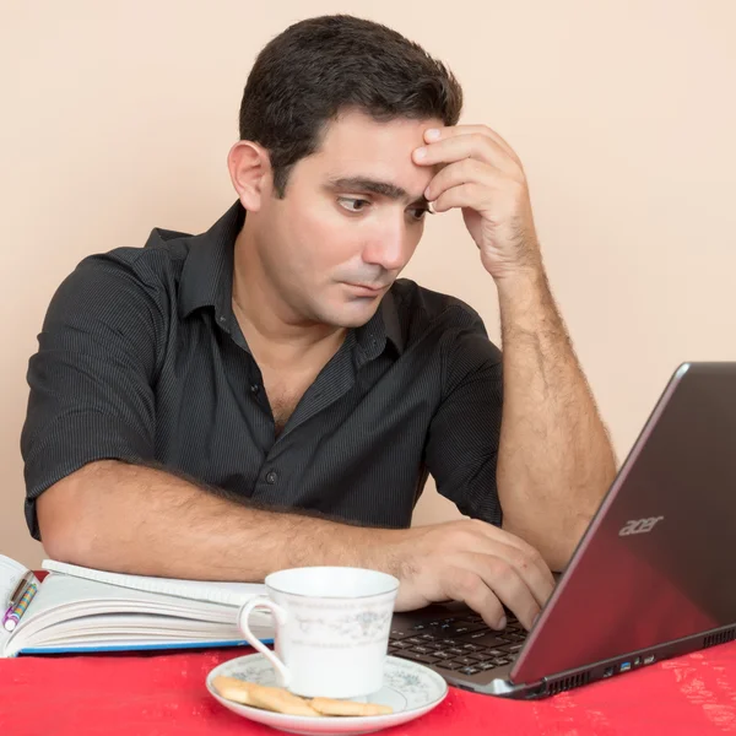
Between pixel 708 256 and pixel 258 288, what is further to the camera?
pixel 708 256

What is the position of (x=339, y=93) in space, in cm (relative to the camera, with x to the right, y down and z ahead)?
(-4, -41, 154)

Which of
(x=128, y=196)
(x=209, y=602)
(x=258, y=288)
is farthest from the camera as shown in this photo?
(x=128, y=196)

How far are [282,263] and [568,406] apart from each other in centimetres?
50

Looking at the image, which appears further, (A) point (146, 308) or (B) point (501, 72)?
(B) point (501, 72)

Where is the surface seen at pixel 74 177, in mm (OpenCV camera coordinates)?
(-659, -428, 2332)

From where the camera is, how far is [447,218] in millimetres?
2496

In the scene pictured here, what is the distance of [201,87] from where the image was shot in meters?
2.37

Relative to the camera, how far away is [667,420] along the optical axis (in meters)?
0.78

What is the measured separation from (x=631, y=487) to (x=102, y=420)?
76cm

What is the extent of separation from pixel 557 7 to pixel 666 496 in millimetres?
1922

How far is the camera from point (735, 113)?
8.34ft

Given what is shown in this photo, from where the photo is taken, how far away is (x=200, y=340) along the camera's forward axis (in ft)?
5.51

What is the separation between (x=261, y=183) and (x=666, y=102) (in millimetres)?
1271

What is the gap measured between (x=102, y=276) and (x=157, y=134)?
2.81 ft

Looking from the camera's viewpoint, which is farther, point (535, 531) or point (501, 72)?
point (501, 72)

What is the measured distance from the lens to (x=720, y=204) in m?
2.55

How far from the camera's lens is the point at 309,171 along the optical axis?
62.1 inches

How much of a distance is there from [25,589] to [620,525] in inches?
24.4

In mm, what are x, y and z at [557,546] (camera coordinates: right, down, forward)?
(278, 262, 1526)

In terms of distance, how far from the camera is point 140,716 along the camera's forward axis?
0.77m

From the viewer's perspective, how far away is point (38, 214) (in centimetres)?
232

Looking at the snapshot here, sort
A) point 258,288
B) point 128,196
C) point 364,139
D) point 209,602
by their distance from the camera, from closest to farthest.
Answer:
1. point 209,602
2. point 364,139
3. point 258,288
4. point 128,196
